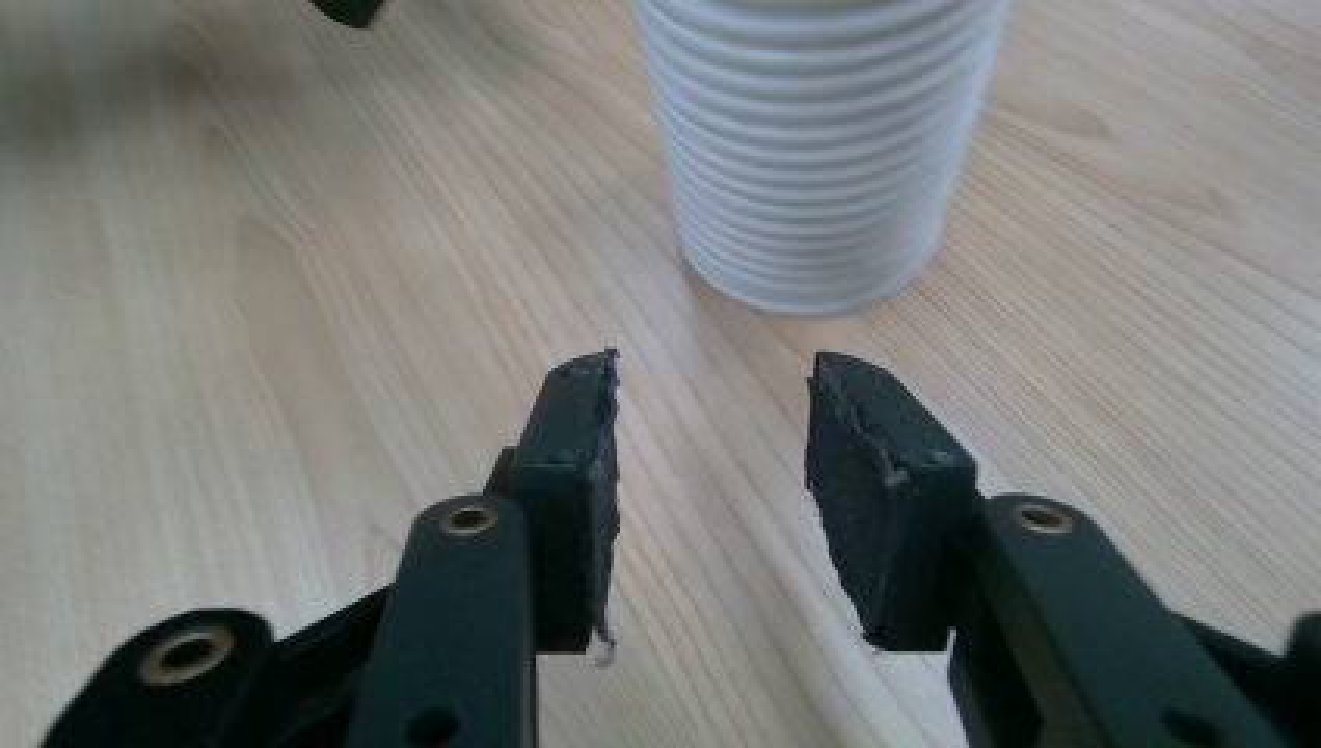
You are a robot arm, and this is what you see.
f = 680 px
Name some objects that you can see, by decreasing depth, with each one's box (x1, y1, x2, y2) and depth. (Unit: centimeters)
white ribbed cup: [632, 0, 1009, 315]; 12.6 cm
black object: [44, 349, 620, 748]; 7.6 cm
black object: [807, 352, 1321, 748]; 6.5 cm

